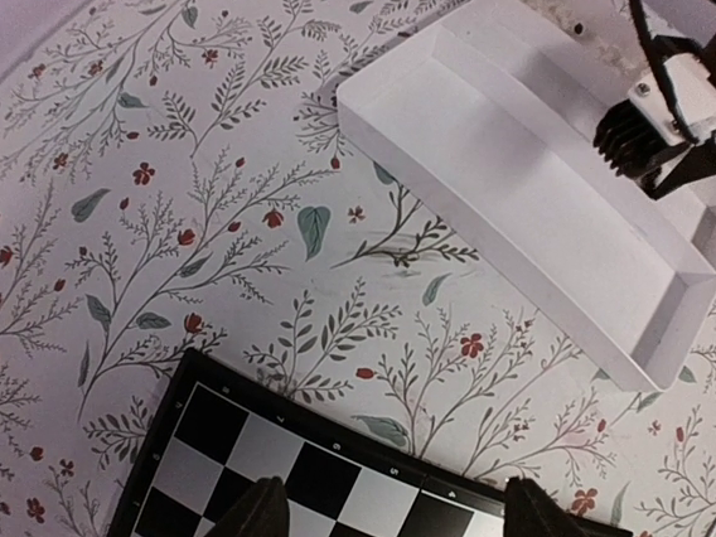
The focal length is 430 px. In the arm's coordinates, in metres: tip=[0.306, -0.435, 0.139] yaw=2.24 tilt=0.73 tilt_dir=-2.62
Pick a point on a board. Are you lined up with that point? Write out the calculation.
Board: pixel (382, 521)
Spot straight below the gripper: (367, 449)
Gap right in the picture ≈ 0.007 m
Gap up in the picture ≈ -0.038 m
Picture right, in the arm's axes = (cos(yaw), sin(yaw)) = (cos(2.24), sin(2.24)) = (-0.620, 0.784)
Picture up, in the arm's axes = (-sin(yaw), cos(yaw)) = (-0.784, -0.620)
Move = gap right × picture right + gap up × picture up = 0.007 × (-0.620, 0.784) + (-0.038) × (-0.784, -0.620) = (0.025, 0.029) m
New position = tip + move = (0.306, -0.435) + (0.025, 0.029) = (0.331, -0.406) m
Length of the move = √(0.025² + 0.029²) = 0.038 m
Lined up (within 0.02 m)? 0.038 ≥ 0.02, so no
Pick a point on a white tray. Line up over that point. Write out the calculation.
White tray: pixel (480, 111)
Spot straight below the gripper: (367, 449)
Gap right in the picture ≈ 0.077 m
Gap up in the picture ≈ 0.216 m
Picture right, in the arm's axes = (cos(yaw), sin(yaw)) = (cos(2.24), sin(2.24)) = (-0.620, 0.784)
Picture up, in the arm's axes = (-sin(yaw), cos(yaw)) = (-0.784, -0.620)
Move = gap right × picture right + gap up × picture up = 0.077 × (-0.620, 0.784) + 0.216 × (-0.784, -0.620) = (-0.217, -0.074) m
New position = tip + move = (0.306, -0.435) + (-0.217, -0.074) = (0.089, -0.509) m
Length of the move = √((-0.217)² + (-0.074)²) = 0.229 m
Lined up already (within 0.02 m)? 0.229 ≥ 0.02, so no
